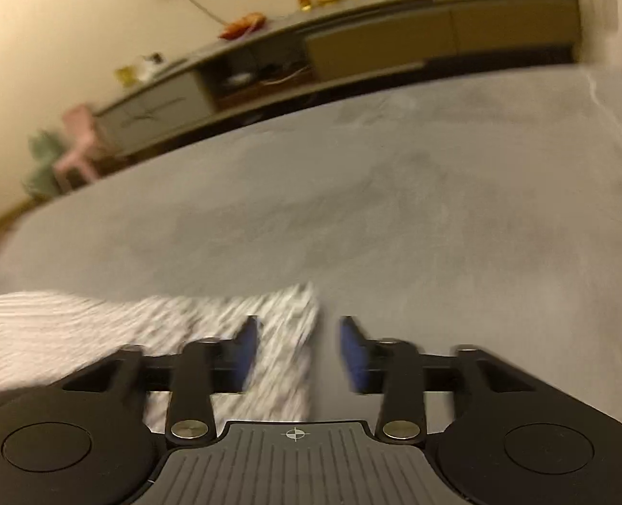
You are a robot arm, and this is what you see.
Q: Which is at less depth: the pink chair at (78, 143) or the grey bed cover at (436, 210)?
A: The grey bed cover is closest.
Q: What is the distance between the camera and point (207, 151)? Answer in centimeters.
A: 49.0 centimeters.
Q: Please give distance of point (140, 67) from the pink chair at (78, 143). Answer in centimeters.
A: ~70.2 centimeters
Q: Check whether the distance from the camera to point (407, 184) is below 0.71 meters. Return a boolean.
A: true
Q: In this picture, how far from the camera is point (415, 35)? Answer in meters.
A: It's roughly 1.126 meters from the lens.
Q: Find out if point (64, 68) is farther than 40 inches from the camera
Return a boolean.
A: true
